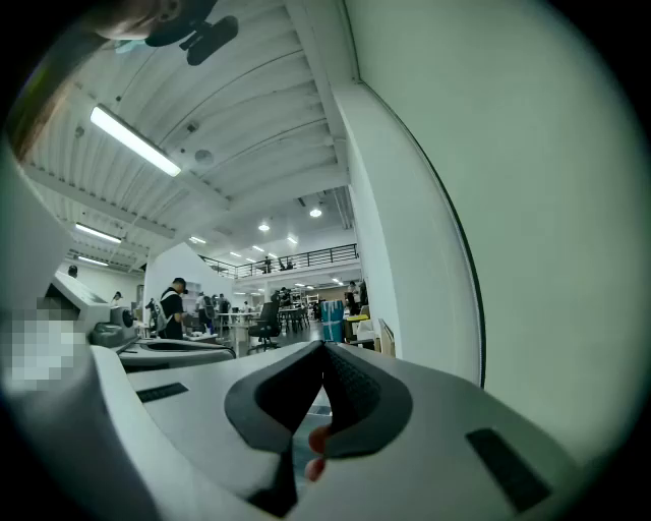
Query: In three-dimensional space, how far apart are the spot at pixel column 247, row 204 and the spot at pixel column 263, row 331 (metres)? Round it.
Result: 2.24 metres
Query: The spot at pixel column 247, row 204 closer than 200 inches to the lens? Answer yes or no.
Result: yes
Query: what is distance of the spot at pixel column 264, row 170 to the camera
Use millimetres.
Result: 1853 millimetres
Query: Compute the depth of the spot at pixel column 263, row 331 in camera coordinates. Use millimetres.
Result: 2587 millimetres
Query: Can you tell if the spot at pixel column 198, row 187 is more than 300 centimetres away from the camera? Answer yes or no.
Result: no
